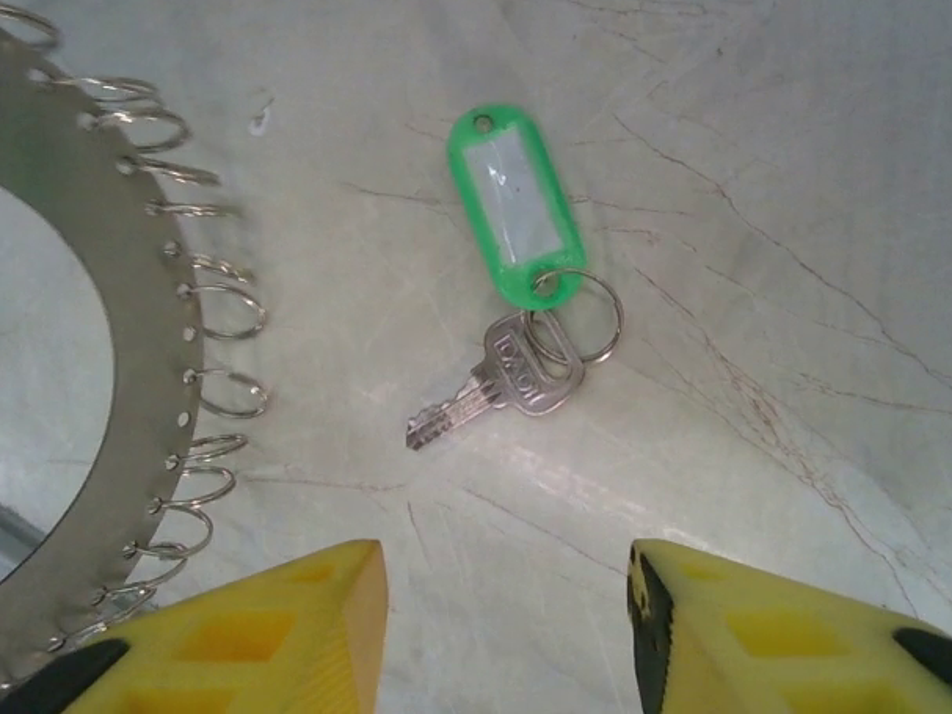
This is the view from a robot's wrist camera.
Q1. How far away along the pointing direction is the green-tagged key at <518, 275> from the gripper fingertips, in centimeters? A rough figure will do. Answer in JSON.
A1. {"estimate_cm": 7}

